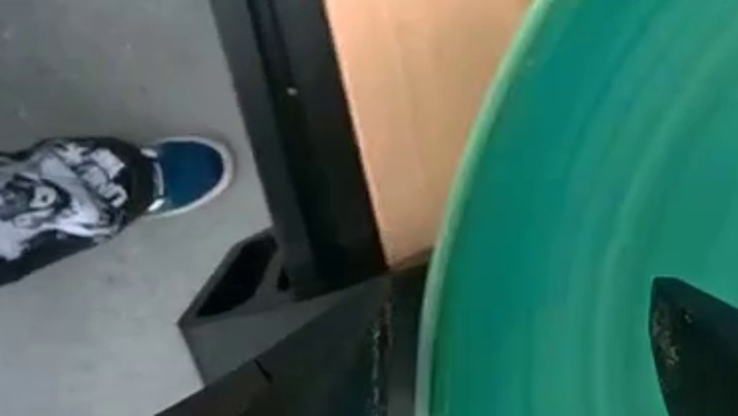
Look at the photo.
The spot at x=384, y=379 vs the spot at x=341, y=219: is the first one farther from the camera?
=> Nope.
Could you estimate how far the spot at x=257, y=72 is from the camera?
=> 11.7 cm, roughly.
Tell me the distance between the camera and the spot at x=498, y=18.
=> 11.5 cm from the camera.
